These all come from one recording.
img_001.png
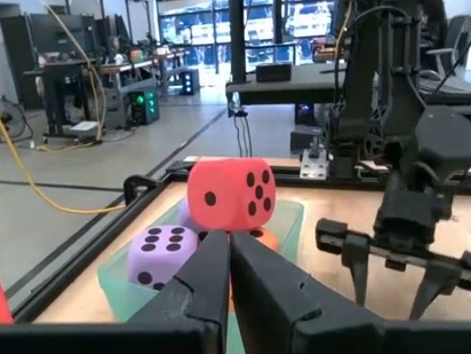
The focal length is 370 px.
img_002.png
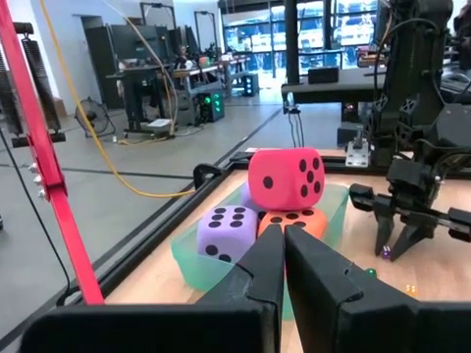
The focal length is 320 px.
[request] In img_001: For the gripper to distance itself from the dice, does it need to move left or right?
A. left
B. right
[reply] B.
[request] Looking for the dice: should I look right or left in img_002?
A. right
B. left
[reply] A.
